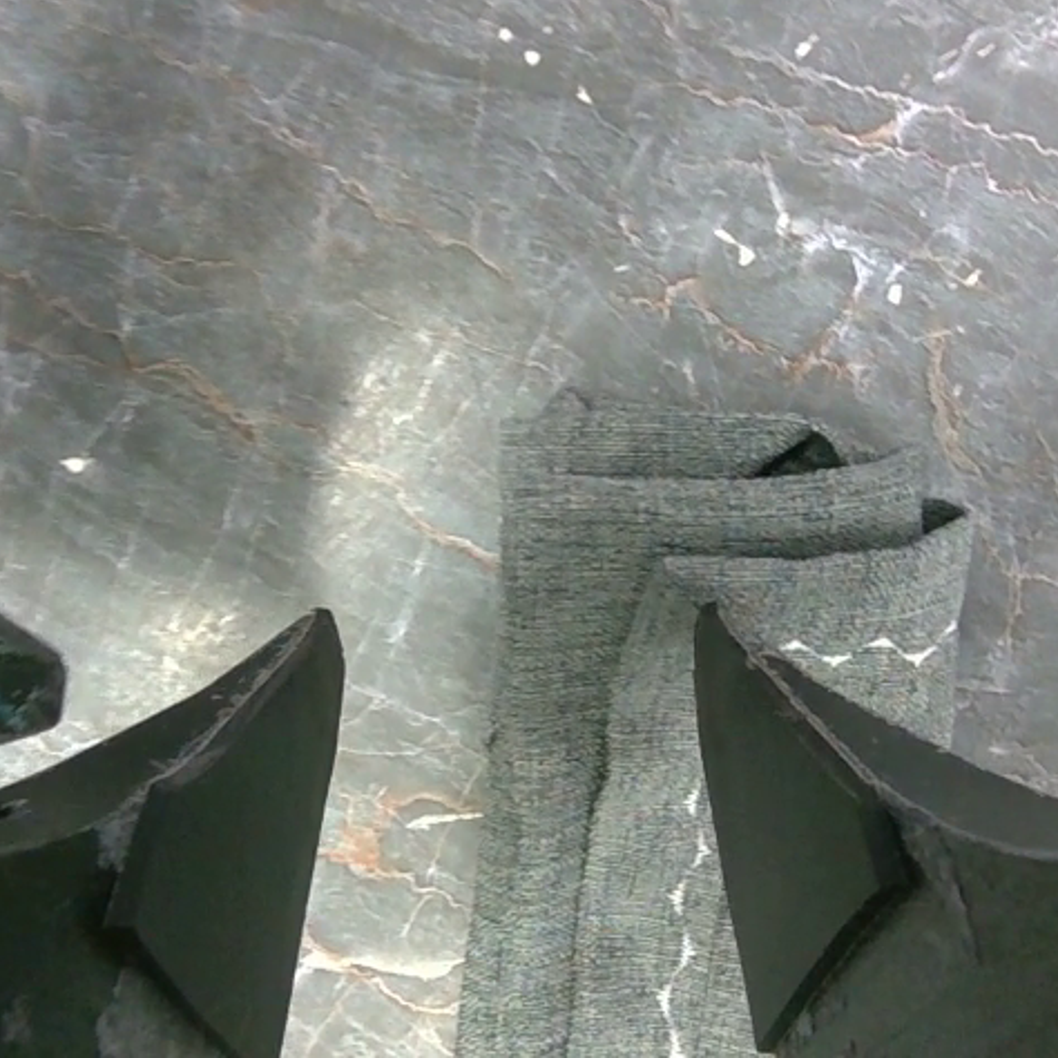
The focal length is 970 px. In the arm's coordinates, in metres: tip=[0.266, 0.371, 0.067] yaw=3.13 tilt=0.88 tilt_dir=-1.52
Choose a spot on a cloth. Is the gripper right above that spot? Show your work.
Cloth: at (635, 657)
Going straight down, the gripper lands at: (530, 611)
Offset right in the picture ≈ 0.020 m
Offset up in the picture ≈ -0.009 m
Picture right, in the arm's axes = (cos(yaw), sin(yaw)) = (cos(3.13), sin(3.13)) = (-1.000, 0.012)
Picture up, in the arm's axes = (-sin(yaw), cos(yaw)) = (-0.012, -1.000)
Move = offset right × picture right + offset up × picture up = 0.020 × (-1.000, 0.012) + (-0.009) × (-0.012, -1.000) = (-0.020, 0.009) m
Goal = tip + move = (0.266, 0.371) + (-0.020, 0.009) = (0.246, 0.380) m
Distance to move = √((-0.020)² + 0.009²) = 0.022 m
Lined up (within 0.02 m)? 0.022 ≥ 0.02, so no
